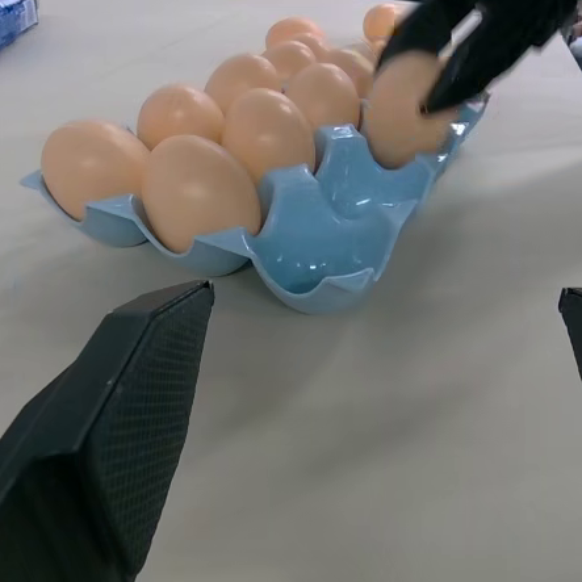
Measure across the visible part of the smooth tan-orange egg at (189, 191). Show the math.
True size ~ 3.6 cm
Edge pixels: (144, 203), (249, 176)
Size in the image = sqrt((249 - 144)**2 + (203 - 176)**2) = 108 px
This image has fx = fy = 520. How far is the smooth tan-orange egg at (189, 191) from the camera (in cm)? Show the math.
Distance = focal length * true size / size in the image = 520 * 3.6 / 108 = 17.3 cm
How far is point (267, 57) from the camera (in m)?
0.27
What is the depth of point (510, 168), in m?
0.30
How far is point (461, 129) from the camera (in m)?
0.24
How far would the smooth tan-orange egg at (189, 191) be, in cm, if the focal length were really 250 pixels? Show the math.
Distance = focal length * true size / size in the image = 250 * 3.6 / 108 = 8.3 cm
